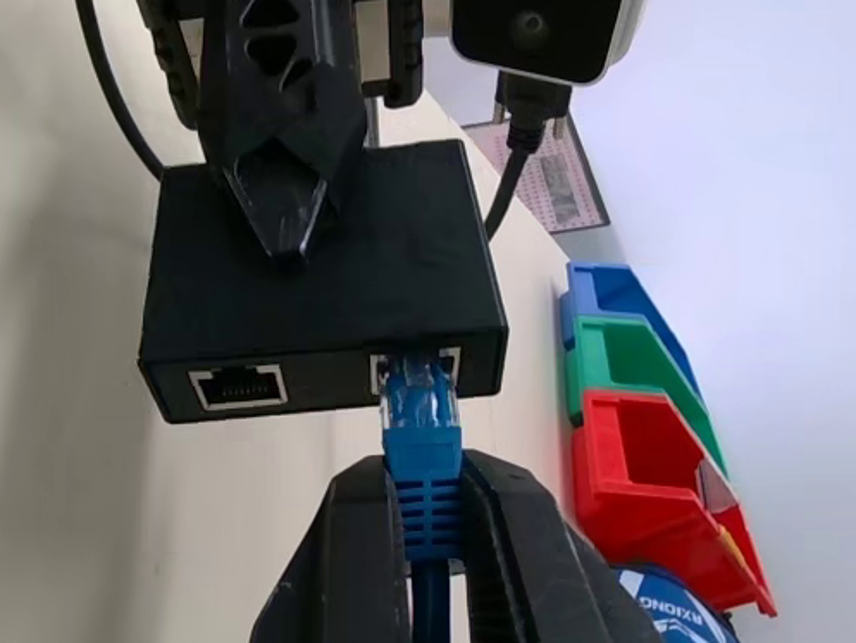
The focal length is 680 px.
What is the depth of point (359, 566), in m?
0.069
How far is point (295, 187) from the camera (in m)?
0.119
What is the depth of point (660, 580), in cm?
43.5
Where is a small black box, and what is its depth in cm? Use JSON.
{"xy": [247, 337], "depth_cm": 11.2}
